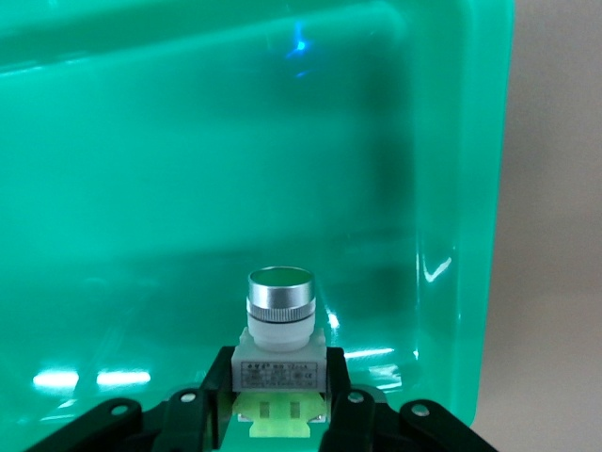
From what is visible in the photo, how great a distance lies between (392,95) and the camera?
0.152 meters

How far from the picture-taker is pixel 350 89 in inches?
5.95

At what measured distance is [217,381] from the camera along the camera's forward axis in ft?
0.424

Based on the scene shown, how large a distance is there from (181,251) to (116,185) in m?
0.046

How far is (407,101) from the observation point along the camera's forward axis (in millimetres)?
152

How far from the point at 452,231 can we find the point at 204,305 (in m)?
0.142

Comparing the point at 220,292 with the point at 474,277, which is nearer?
the point at 474,277

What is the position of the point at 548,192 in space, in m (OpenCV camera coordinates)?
(0.115, -0.018, 0.170)

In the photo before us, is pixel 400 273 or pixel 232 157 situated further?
pixel 400 273

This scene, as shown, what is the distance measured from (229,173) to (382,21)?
9.0 cm

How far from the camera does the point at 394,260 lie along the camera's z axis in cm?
19.4

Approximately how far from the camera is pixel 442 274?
182 mm

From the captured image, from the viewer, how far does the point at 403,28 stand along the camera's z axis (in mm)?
138

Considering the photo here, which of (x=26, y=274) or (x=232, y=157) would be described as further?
(x=26, y=274)

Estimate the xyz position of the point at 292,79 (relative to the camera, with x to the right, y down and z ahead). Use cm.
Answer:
(-0.5, -6.2, 15.0)

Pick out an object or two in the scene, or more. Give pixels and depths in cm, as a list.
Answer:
- green button [280, 325]: 13.8 cm

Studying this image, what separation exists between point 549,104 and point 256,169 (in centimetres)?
12.7

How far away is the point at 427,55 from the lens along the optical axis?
0.140 meters
